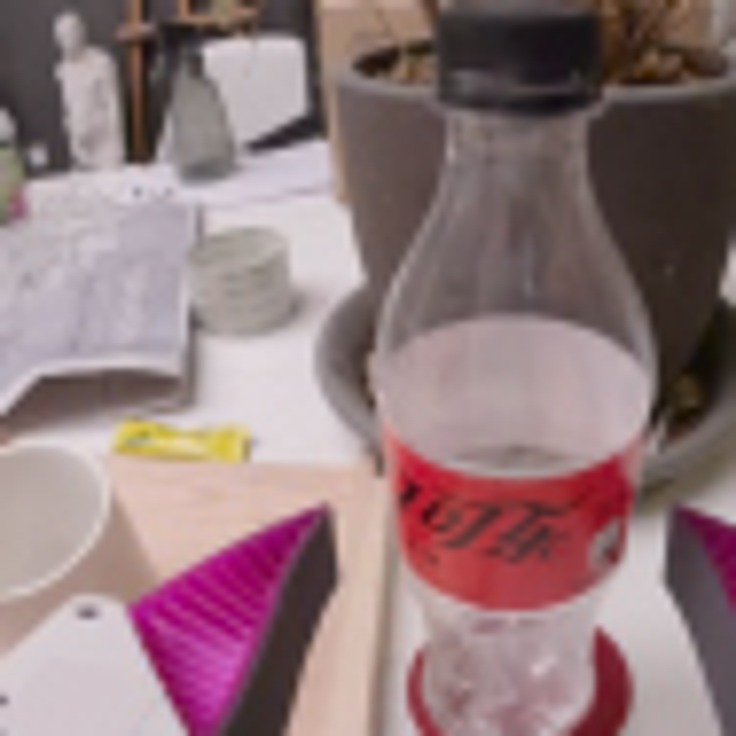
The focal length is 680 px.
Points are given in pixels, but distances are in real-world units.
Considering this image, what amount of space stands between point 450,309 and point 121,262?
0.558 m

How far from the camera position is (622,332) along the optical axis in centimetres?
12.6

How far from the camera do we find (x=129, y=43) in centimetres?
220.9

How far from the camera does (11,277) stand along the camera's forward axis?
24.54 inches

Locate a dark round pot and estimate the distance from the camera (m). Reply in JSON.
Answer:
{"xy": [677, 199], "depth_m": 0.269}

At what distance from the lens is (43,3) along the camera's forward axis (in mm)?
2137

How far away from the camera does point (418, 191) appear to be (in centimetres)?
28.9

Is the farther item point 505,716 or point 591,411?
point 505,716

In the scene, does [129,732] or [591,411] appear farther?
[591,411]

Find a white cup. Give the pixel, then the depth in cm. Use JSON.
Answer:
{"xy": [11, 544], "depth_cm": 27.4}

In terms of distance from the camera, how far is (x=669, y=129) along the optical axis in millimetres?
249

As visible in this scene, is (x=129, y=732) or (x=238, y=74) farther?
(x=238, y=74)

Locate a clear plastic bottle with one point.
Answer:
(520, 395)

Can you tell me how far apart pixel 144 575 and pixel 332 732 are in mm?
95

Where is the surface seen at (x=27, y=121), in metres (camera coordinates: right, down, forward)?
(-1.437, -0.912, 2.400)

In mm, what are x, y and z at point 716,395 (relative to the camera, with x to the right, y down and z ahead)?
(201, 21, 364)

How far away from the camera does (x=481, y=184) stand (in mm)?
120

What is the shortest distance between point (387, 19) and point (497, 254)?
55.8 cm

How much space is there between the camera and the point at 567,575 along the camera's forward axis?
0.149m

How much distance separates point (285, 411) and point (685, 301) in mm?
248
